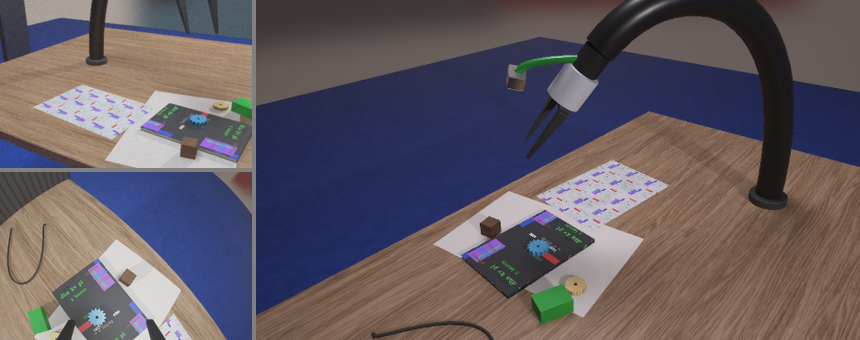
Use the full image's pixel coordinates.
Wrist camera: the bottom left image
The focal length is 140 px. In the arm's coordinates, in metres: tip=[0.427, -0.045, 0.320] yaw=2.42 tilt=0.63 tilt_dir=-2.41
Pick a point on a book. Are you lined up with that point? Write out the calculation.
Book: pixel (106, 298)
Spot straight below the gripper: (103, 313)
Error right in the image ≈ 0.008 m
Error up in the image ≈ 0.041 m
Image right, in the arm's axes = (cos(yaw), sin(yaw)) = (cos(2.42), sin(2.42)) = (-0.751, 0.661)
Image up, in the arm's axes = (-sin(yaw), cos(yaw)) = (-0.661, -0.751)
Move = error right * image right + error up * image up = 0.008 * (-0.751, 0.661) + 0.041 * (-0.661, -0.751) = (-0.033, -0.026) m
New position = tip + move = (0.427, -0.045) + (-0.033, -0.026) = (0.394, -0.071) m
Distance to move = sqrt((-0.033)^2 + (-0.026)^2) = 0.042 m
Lined up (within 0.02 m)? 0.042 >= 0.02, so no
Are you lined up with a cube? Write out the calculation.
Cube: pixel (127, 278)
Spot straight below the gripper: (103, 313)
Error right in the image ≈ 0.063 m
Error up in the image ≈ 0.092 m
Image right, in the arm's axes = (cos(yaw), sin(yaw)) = (cos(2.42), sin(2.42)) = (-0.751, 0.661)
Image up, in the arm's axes = (-sin(yaw), cos(yaw)) = (-0.661, -0.751)
Move = error right * image right + error up * image up = 0.063 * (-0.751, 0.661) + 0.092 * (-0.661, -0.751) = (-0.108, -0.027) m
New position = tip + move = (0.427, -0.045) + (-0.108, -0.027) = (0.319, -0.072) m
Distance to move = sqrt((-0.108)^2 + (-0.027)^2) = 0.111 m
Lined up (within 0.02 m)? 0.111 >= 0.02, so no
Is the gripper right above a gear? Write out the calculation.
Gear: pixel (98, 319)
Spot straight below the gripper: (103, 313)
Error right in the image ≈ -0.012 m
Error up in the image ≈ -0.016 m
Image right, in the arm's axes = (cos(yaw), sin(yaw)) = (cos(2.42), sin(2.42)) = (-0.751, 0.661)
Image up, in the arm's axes = (-sin(yaw), cos(yaw)) = (-0.661, -0.751)
Move = error right * image right + error up * image up = -0.012 * (-0.751, 0.661) + (-0.016) * (-0.661, -0.751) = (0.020, 0.004) m
New position = tip + move = (0.427, -0.045) + (0.020, 0.004) = (0.447, -0.041) m
Distance to move = sqrt(0.020^2 + 0.004^2) = 0.02040 m
Lined up (within 0.02 m)? 0.02040 >= 0.02, so no
